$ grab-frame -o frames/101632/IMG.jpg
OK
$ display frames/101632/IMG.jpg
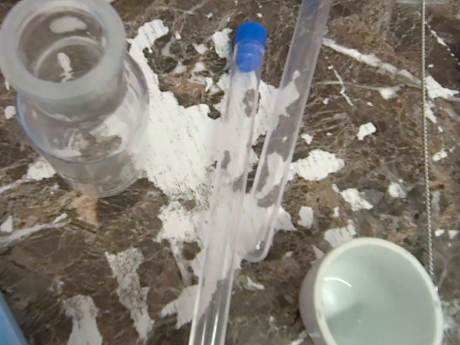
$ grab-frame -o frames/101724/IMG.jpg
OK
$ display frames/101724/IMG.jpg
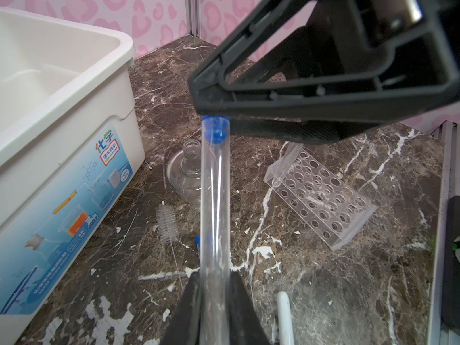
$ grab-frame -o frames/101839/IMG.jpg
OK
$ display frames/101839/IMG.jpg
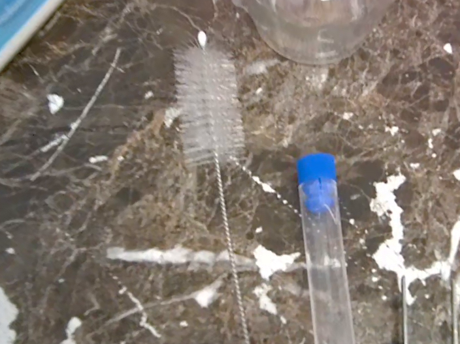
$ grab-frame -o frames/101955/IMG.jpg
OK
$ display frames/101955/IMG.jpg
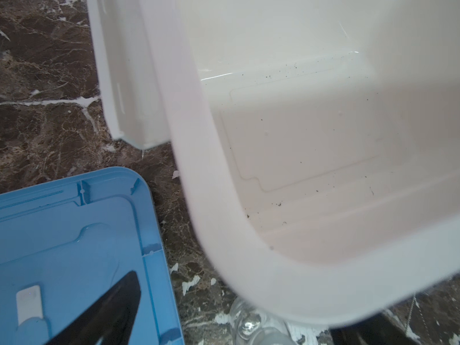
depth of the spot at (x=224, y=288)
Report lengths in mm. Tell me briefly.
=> Around 200 millimetres.
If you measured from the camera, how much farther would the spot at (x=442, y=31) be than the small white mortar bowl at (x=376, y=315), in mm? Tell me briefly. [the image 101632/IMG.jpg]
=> That's about 72 millimetres.
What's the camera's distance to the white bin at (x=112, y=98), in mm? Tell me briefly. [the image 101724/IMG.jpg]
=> That's 198 millimetres.
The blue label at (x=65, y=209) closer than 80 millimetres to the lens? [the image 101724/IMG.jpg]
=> No
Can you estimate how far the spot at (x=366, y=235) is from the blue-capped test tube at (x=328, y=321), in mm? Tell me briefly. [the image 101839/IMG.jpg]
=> 37 millimetres or so.
